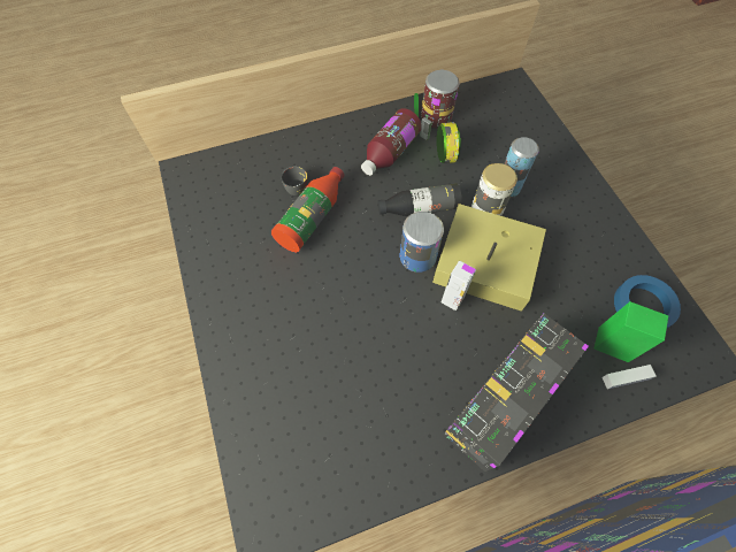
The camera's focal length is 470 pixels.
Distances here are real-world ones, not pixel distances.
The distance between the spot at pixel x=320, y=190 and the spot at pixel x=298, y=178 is 11.0 cm.
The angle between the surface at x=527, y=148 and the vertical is 89°.
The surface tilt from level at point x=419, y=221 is 0°.
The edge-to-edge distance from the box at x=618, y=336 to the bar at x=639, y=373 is 1.5 cm.
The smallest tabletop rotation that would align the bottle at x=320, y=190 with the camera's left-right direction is 60°.
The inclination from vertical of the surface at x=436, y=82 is 89°.
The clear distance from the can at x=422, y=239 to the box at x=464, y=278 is 5.6 cm.
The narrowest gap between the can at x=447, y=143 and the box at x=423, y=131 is 2.0 cm.
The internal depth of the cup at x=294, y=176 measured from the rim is 3.7 cm.
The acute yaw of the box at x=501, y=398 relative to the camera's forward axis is 43°.
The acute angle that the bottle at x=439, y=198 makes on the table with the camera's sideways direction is 10°.
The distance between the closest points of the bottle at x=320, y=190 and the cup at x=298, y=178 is 1.1 cm.
